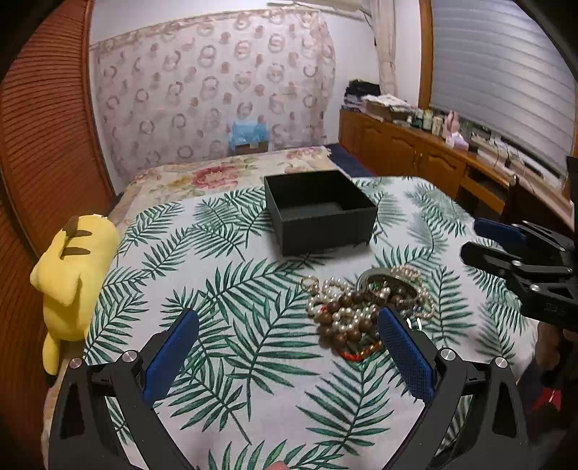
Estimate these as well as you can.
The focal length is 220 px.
camera-to-surface at column 400, row 207 distance (meters) = 0.375
viewer distance to the surface at column 292, row 387 (meters) = 0.163
depth of the surface at column 284, row 344 (meters) = 0.195
closest to lens, the surface at column 458, row 208 or the surface at column 388, row 330 = surface at column 388, row 330
est. distance the surface at column 149, row 249 to the surface at column 387, row 187 (meters) = 0.469
the surface at column 387, row 187 depth estimate (meters) = 0.434
camera-to-surface at column 149, row 249 distance (meters) = 0.294
